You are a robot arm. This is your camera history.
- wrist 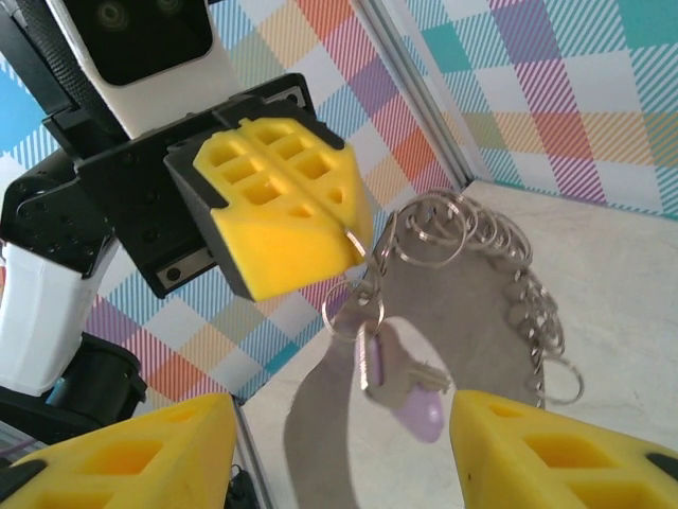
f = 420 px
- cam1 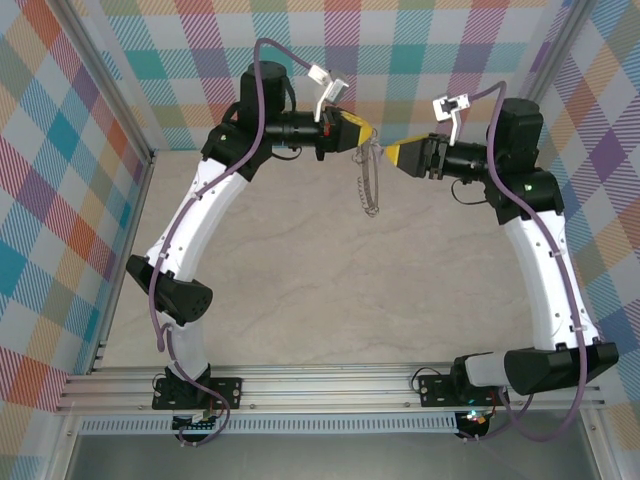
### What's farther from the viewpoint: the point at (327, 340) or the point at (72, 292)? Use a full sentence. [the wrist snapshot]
Looking at the point at (327, 340) and the point at (72, 292), the one further back is the point at (327, 340).

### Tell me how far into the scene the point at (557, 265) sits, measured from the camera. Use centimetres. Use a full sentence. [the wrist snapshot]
The z-distance from the camera to the point at (557, 265) is 64.5 centimetres.

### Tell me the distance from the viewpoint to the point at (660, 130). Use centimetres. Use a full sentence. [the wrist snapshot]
The distance between the camera and the point at (660, 130) comes out to 52.4 centimetres.

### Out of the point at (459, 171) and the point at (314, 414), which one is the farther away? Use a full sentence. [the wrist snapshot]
Between the point at (314, 414) and the point at (459, 171), the one that lies farther from the camera is the point at (459, 171).

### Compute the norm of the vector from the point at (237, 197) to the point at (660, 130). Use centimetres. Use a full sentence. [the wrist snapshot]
The actual distance between the point at (237, 197) and the point at (660, 130) is close to 61.6 centimetres.

